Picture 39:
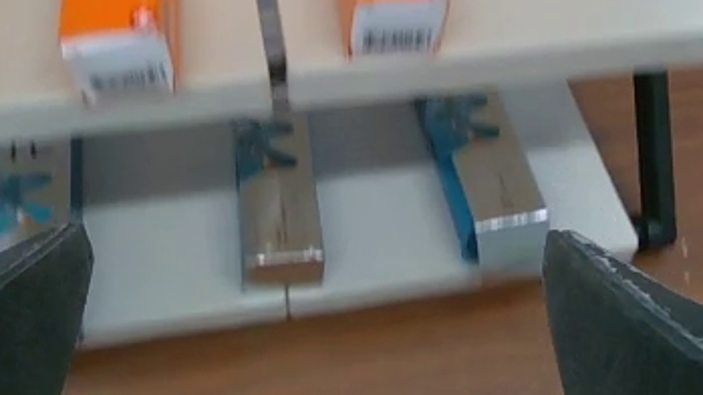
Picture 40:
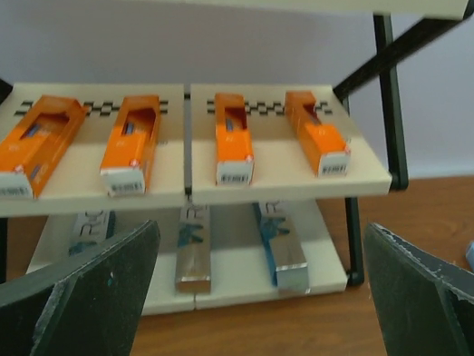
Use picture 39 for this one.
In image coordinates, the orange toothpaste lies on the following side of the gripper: left.
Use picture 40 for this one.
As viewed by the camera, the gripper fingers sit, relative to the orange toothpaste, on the left.
